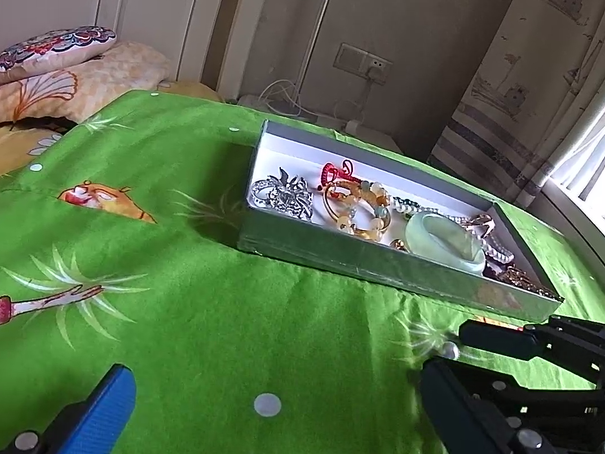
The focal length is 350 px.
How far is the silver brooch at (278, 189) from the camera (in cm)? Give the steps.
True span ~ 4.4 cm
Endpoints: (255, 182), (311, 200)
Span in pixels = sqrt((311 - 255)**2 + (200 - 182)**2) = 59 px
Distance = focal length * true span / span in pixels = 350 * 4.4 / 59 = 26.1 cm
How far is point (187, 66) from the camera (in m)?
0.920
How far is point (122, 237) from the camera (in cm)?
19.3
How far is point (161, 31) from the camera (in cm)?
83.5
